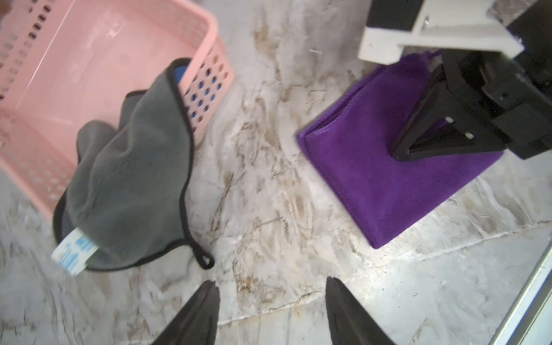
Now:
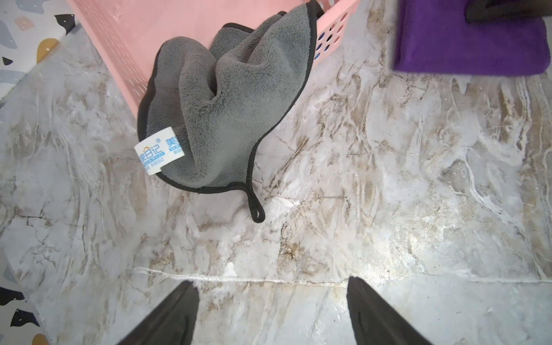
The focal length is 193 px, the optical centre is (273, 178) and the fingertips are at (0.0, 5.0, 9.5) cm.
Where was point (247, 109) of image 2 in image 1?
[128, 195]
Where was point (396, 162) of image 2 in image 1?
[318, 169]
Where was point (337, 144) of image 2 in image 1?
[260, 169]
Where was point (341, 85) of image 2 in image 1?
[248, 112]
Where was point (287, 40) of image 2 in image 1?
[153, 114]
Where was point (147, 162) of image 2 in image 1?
[66, 266]
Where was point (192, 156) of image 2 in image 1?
[104, 247]
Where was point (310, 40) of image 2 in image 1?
[177, 104]
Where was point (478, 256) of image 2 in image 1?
[419, 234]
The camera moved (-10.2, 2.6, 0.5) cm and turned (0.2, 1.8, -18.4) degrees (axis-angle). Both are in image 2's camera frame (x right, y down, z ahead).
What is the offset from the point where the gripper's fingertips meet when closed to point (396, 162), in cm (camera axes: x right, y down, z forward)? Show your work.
Same point in image 1: (318, 169)
Lens distortion: small
Corrected for the turn = (318, 169) rotated by (-0.2, -1.8, 18.4) degrees = (312, 183)
Shift in x = 312 - 396 = -84 px
Pixels from centre = 312 - 273 = 39 px
Depth = (focal length · move right - pixels from centre · move ahead) / shift = (193 · (-10.2) - 39 · 0.5) / (-84) = (-1968.6 - 19.5) / (-84) = -1988.1 / (-84) = 23.7 cm
Right of the camera ≈ 15.2 cm
Down from the camera ≈ -1.8 cm
From the fingertips = (right, down, depth) - fingertips = (15.2, -1.8, 23.7) - (0.0, 5.0, 9.5) = (15.2, -6.8, 14.2) cm
Would closing now pinch that exact spot? no
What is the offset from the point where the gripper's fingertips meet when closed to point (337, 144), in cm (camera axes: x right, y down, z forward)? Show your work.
Same point in image 1: (260, 169)
Lens distortion: small
Corrected for the turn = (260, 169) rotated by (-0.2, -1.8, 18.4) degrees = (257, 165)
Shift in x = 257 - 337 = -80 px
Pixels from centre = 257 - 273 = -16 px
Depth = (focal length · move right - pixels from centre · move ahead) / shift = (193 · (-10.2) - (-16) · 0.5) / (-80) = (-1968.6 - (-8)) / (-80) = -1960.6 / (-80) = 24.5 cm
Right of the camera ≈ 8.2 cm
Down from the camera ≈ -4.0 cm
From the fingertips = (right, down, depth) - fingertips = (8.2, -4.0, 24.5) - (0.0, 5.0, 9.5) = (8.2, -9.0, 15.0) cm
Would closing now pinch that exact spot? no
